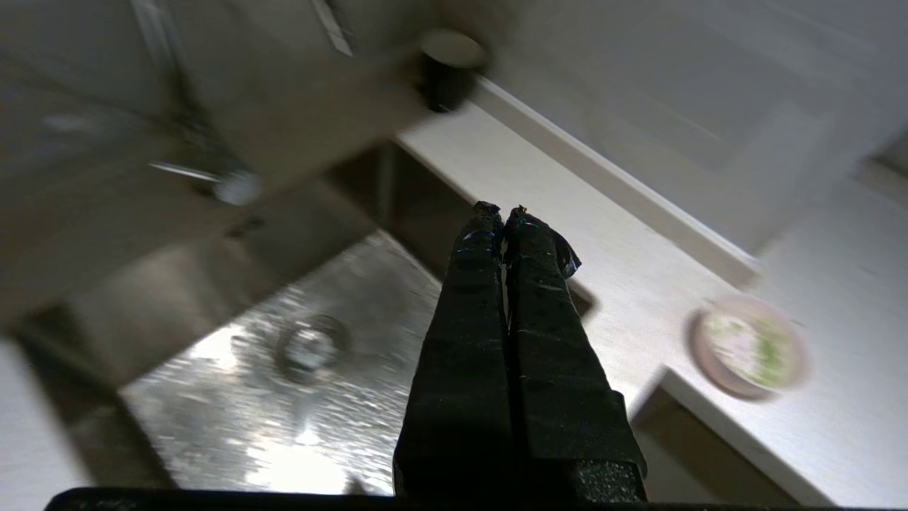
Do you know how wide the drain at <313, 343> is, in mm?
111 millimetres
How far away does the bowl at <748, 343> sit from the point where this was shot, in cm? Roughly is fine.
55 centimetres
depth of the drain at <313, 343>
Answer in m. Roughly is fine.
0.71 metres
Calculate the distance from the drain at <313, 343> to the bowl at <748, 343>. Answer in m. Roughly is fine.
0.59 metres
